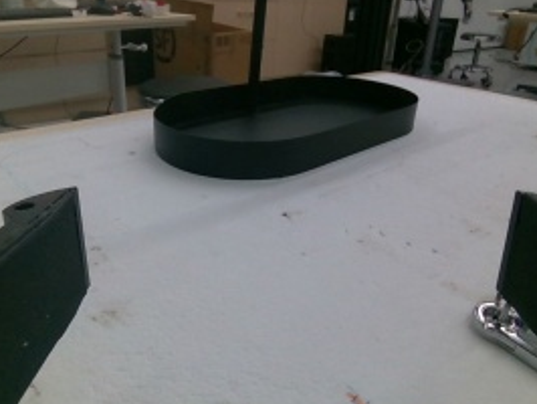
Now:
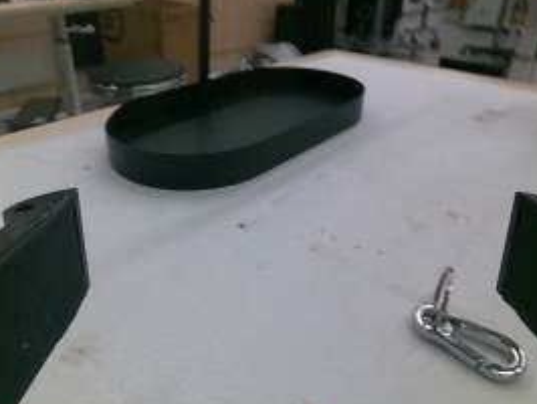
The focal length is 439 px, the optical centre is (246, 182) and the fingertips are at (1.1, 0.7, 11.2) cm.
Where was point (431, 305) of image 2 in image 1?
[492, 303]
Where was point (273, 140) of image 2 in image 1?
[321, 136]
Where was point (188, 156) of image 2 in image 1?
[235, 143]
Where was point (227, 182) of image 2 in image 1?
[271, 175]
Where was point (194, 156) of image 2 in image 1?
[241, 144]
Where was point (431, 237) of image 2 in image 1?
[489, 241]
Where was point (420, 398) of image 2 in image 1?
[482, 397]
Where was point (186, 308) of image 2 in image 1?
[224, 284]
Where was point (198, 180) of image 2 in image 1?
[243, 170]
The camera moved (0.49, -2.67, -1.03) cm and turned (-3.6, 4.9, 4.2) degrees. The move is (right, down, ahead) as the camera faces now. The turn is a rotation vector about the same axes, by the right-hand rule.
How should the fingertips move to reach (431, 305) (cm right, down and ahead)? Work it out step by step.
Same point in image 1: (492, 303)
Lens distortion: small
Without the rotation = (492, 303) rotated by (3.6, -4.9, -4.2) degrees = (449, 253)
Parallax in y = 253 − 305 = -52 px
Pixels from centre = 253 − 182 = 71 px
Depth = (focal length × move down − pixels from centre × move ahead) ÷ parallax = (439 × (-2.67) − 71 × (-1.03)) ÷ (-52) = (-1172.13 − (-73.13)) ÷ (-52) = -1099 ÷ (-52) = 21.1 cm
Right of the camera = (x − centre x) × depth ÷ focal length = (431 − 246) × 21.1 ÷ 439 = 8.9 cm
Down from the camera = (y − centre y) × depth ÷ focal length = (305 − 182) × 21.1 ÷ 439 = 5.9 cm
Offset = (right, down, depth) − fingertips = (8.9, 5.9, 21.1) − (1.1, 0.7, 11.2) = (7.8, 5.2, 9.9) cm
Between the fingers? no
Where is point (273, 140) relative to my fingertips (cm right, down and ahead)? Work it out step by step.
Same point in image 1: (321, 136)
Lens distortion: small
Without the rotation = (321, 136) rotated by (3.6, -4.9, -4.2) degrees = (279, 105)
Parallax in y = 105 − 140 = -35 px
Pixels from centre = 105 − 182 = -77 px
Depth = (focal length × move down − pixels from centre × move ahead) ÷ parallax = (439 × (-2.67) − (-77) × (-1.03)) ÷ (-35) = (-1172.13 − 79.31) ÷ (-35) = -1251.44 ÷ (-35) = 35.8 cm
Right of the camera = (x − centre x) × depth ÷ focal length = (273 − 246) × 35.8 ÷ 439 = 2.2 cm
Down from the camera = (y − centre y) × depth ÷ focal length = (140 − 182) × 35.8 ÷ 439 = -3.4 cm
Offset = (right, down, depth) − fingertips = (2.2, -3.4, 35.8) − (1.1, 0.7, 11.2) = (1.1, -4.1, 24.6) cm
Between the fingers? no
